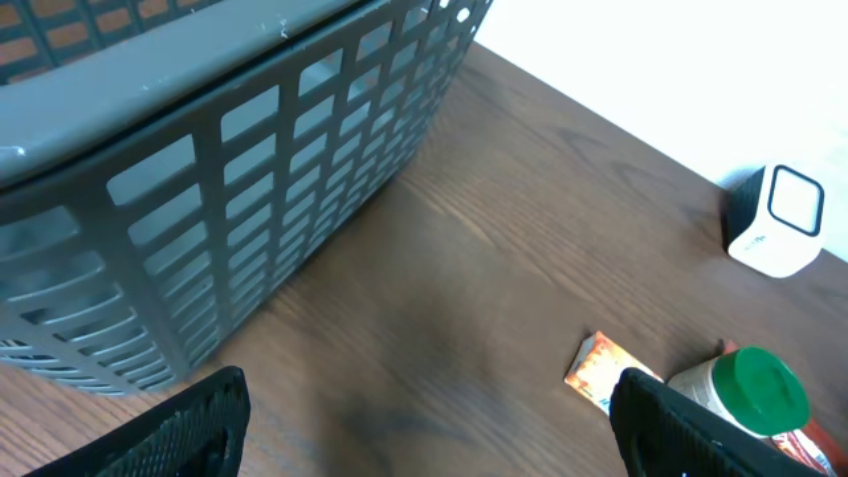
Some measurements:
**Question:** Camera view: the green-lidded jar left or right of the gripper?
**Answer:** right

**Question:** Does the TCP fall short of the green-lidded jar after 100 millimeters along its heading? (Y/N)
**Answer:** Y

